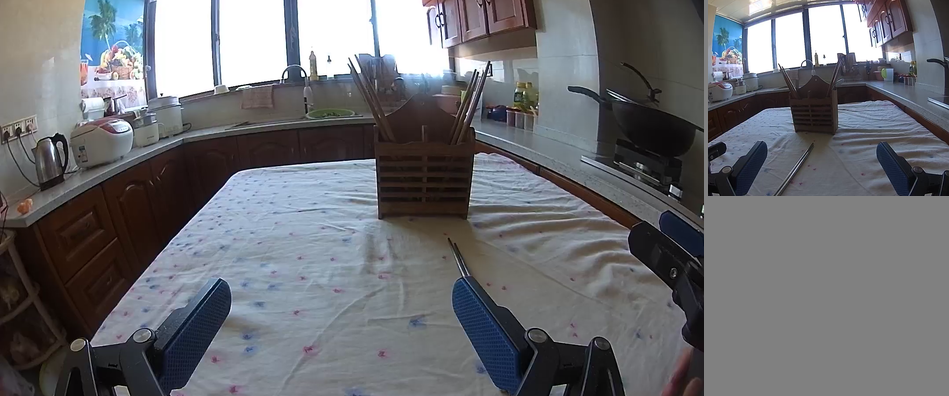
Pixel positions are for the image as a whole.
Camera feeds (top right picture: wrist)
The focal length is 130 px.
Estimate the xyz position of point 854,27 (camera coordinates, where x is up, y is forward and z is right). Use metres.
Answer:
(1.251, 2.048, 0.477)

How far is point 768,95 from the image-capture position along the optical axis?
157.1cm

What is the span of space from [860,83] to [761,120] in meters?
1.17

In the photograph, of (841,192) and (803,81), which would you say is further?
(803,81)

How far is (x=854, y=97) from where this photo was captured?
1.50 metres

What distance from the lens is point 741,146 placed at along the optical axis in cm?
32.2

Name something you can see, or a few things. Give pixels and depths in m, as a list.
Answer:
- wooden slatted utensil holder [815,116]: 0.406 m

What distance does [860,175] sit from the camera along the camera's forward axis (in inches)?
8.18

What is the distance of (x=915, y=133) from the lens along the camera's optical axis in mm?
324

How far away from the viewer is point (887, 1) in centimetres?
96.8

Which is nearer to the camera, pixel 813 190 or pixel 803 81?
pixel 813 190

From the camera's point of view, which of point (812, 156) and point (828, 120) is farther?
point (828, 120)

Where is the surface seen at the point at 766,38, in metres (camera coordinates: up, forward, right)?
(1.180, 2.157, -1.185)

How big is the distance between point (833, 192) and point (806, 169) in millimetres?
83

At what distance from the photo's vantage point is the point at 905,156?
9.22 inches

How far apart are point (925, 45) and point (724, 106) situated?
5.899 feet

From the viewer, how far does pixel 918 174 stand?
5.6 cm

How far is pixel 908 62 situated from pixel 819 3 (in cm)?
183.0
